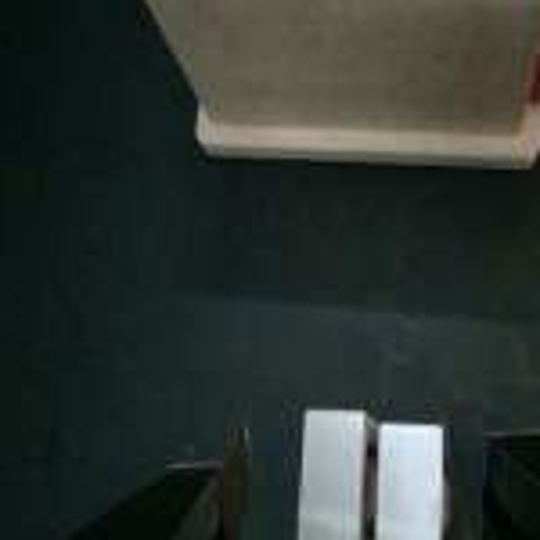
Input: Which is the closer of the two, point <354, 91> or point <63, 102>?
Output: point <354, 91>
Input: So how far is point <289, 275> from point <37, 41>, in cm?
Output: 16.7 cm
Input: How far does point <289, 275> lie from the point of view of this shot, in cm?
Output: 24.0 cm
